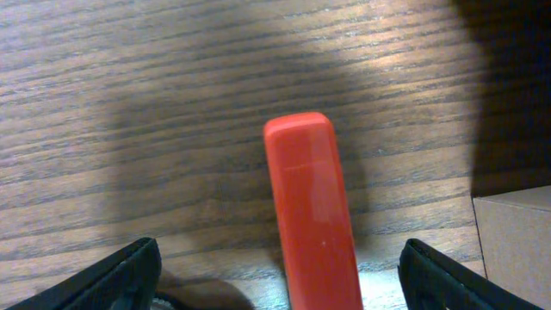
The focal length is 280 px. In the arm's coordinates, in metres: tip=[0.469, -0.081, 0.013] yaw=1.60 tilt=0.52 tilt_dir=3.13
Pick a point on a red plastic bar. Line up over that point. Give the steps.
Red plastic bar: at (311, 207)
Where the gripper would land: (275, 254)
Error right in the image ≈ 0.009 m
Error up in the image ≈ 0.019 m
Image right, in the arm's axes = (cos(yaw), sin(yaw)) = (cos(1.60), sin(1.60)) = (-0.029, 1.000)
Image up, in the arm's axes = (-sin(yaw), cos(yaw)) = (-1.000, -0.029)
Move = error right · image right + error up · image up = 0.009 · (-0.029, 1.000) + 0.019 · (-1.000, -0.029) = (-0.019, 0.008) m
New position = tip + move = (0.469, -0.081) + (-0.019, 0.008) = (0.450, -0.073) m
Distance to move = √((-0.019)² + 0.008²) = 0.021 m
Lined up before moving (within 0.02 m)? 0.021 ≥ 0.02, so no
